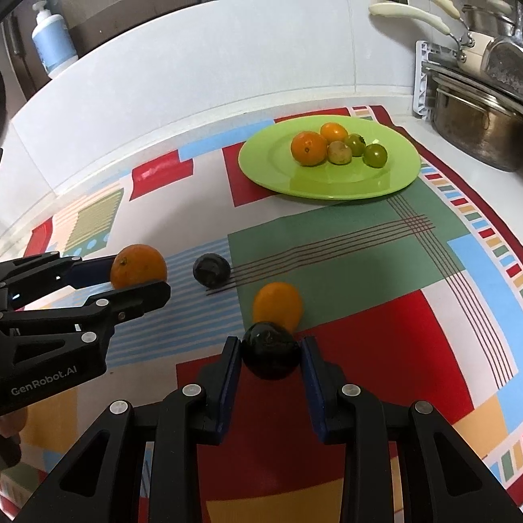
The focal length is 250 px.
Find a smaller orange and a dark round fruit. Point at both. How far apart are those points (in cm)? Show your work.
Smaller orange: pixel (276, 302), depth: about 14.8 cm
Dark round fruit: pixel (270, 351), depth: about 10.8 cm
Difference across the image: about 1.9 cm
Depth difference = 14.8 - 10.8 = 4.0 cm
Total distance = sqrt(difference across the image^2 + depth difference^2) = sqrt(1.9^2 + 4.0^2) = 4.4 cm
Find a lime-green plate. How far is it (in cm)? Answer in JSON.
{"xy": [267, 164], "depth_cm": 26.7}
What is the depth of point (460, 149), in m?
0.269
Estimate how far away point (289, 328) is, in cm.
14.7
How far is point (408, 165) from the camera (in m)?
0.225
